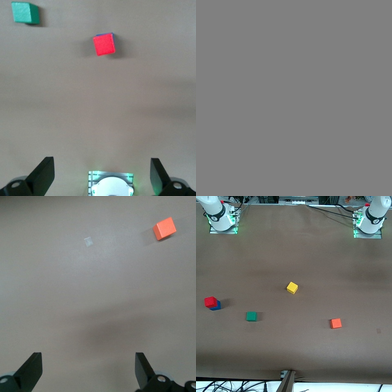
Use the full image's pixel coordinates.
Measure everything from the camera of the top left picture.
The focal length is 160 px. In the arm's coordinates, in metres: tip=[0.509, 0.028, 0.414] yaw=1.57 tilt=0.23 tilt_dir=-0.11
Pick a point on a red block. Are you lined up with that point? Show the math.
Red block: pixel (104, 45)
Where the gripper would land: (113, 78)
Gap right in the image: about -0.023 m
Gap up in the image: about 0.107 m
Image right, in the arm's axes = (cos(yaw), sin(yaw)) = (cos(1.57), sin(1.57)) = (0.001, 1.000)
Image up, in the arm's axes = (-sin(yaw), cos(yaw)) = (-1.000, 0.001)
Move = gap right * image right + gap up * image up = -0.023 * (0.001, 1.000) + 0.107 * (-1.000, 0.001) = (-0.107, -0.023) m
Goal = tip + move = (0.509, 0.028) + (-0.107, -0.023) = (0.402, 0.005) m
Length of the move = sqrt((-0.107)^2 + (-0.023)^2) = 0.109 m
Lined up (within 0.02 m)? 0.109 >= 0.02, so no
